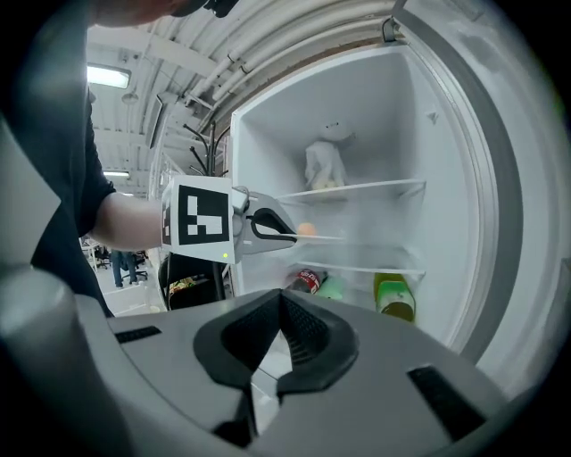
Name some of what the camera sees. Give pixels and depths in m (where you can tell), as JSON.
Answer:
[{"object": "brown egg", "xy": [306, 230]}, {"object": "pale bag", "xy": [324, 166], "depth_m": 0.443}, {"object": "plate", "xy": [328, 237]}, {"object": "red-labelled cola bottle", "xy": [308, 281], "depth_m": 0.439}, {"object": "green bottle", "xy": [395, 298], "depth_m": 0.253}]

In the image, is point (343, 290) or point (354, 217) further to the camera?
point (354, 217)

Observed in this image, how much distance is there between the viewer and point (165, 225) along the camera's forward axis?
4.24 inches

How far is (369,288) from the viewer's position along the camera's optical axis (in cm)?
50.0

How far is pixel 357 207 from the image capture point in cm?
56.1

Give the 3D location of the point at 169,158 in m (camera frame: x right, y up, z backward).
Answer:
(-0.899, 0.518, -0.783)

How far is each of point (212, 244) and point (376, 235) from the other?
60.9 cm

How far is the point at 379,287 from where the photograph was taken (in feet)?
1.13

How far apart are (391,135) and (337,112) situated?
0.786ft

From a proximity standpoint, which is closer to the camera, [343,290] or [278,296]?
[278,296]

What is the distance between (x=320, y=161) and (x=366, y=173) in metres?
0.25

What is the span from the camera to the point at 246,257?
0.35 metres

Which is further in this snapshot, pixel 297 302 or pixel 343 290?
pixel 343 290

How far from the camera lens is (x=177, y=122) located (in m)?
1.30

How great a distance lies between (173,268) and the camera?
0.74 meters

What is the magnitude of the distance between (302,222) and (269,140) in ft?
1.20

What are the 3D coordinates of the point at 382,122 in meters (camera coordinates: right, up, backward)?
(0.307, 0.327, -0.312)

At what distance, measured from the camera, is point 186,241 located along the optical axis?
10.1 centimetres
